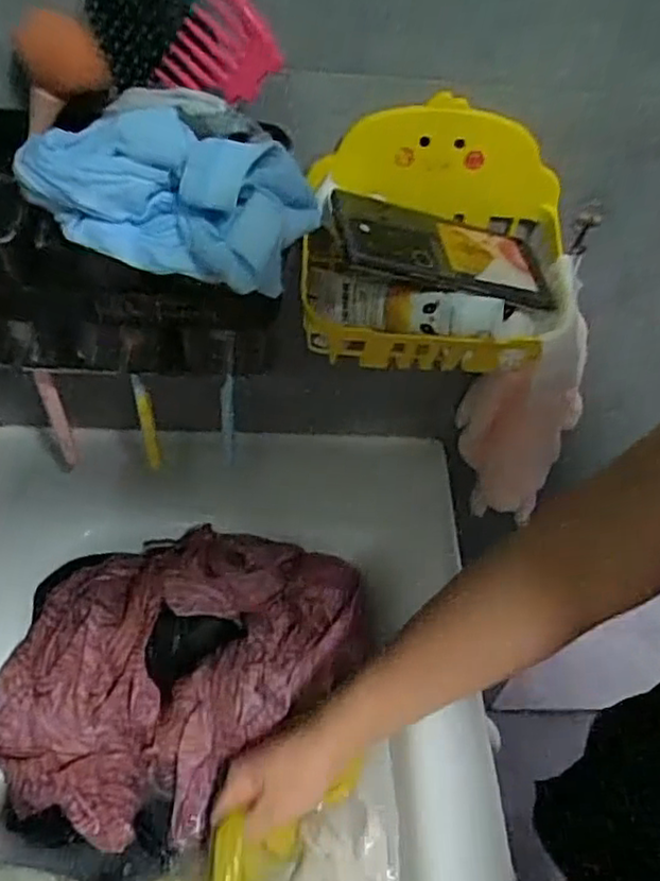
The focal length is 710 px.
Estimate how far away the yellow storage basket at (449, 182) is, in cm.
49.8
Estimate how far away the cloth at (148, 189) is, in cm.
39.6
